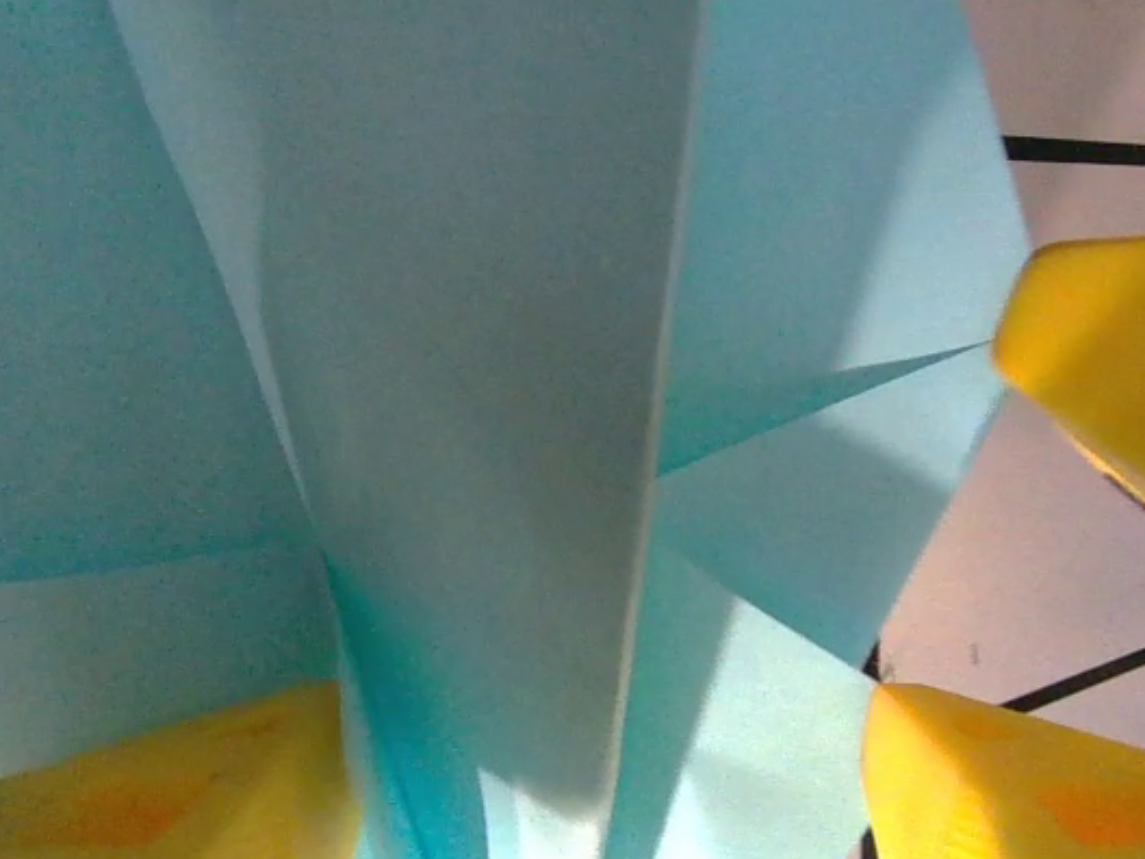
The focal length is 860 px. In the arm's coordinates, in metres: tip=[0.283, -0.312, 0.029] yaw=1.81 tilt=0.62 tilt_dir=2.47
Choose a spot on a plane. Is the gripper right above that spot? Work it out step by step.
Plane: at (475, 319)
Spot straight below the gripper: (600, 712)
Gap right in the picture: about -0.011 m
Gap up in the picture: about 0.044 m
Picture right, in the arm's axes = (cos(yaw), sin(yaw)) = (cos(1.81), sin(1.81)) = (-0.237, 0.972)
Picture up, in the arm's axes = (-sin(yaw), cos(yaw)) = (-0.972, -0.237)
Move = gap right * picture right + gap up * picture up = -0.011 * (-0.237, 0.972) + 0.044 * (-0.972, -0.237) = (-0.040, -0.021) m
Goal = tip + move = (0.283, -0.312) + (-0.040, -0.021) = (0.243, -0.333) m
Distance to move = sqrt((-0.040)^2 + (-0.021)^2) = 0.045 m
Lined up (within 0.02 m)? 0.045 >= 0.02, so no
